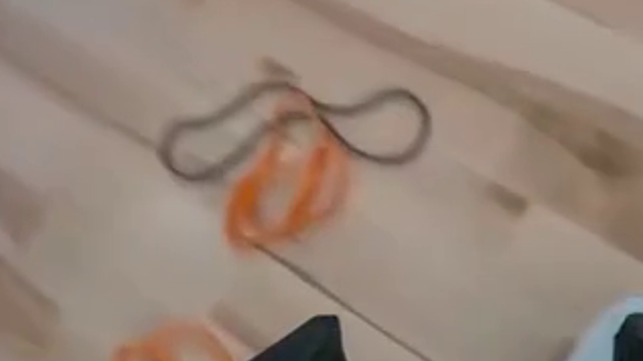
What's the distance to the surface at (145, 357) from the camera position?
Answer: 355 millimeters
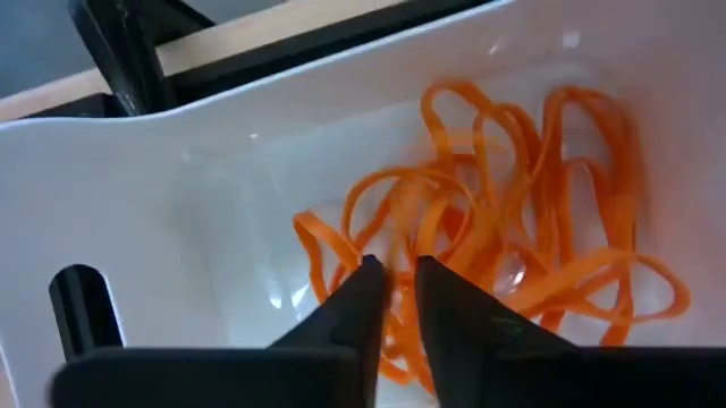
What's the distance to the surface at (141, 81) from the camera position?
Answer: 139 millimeters
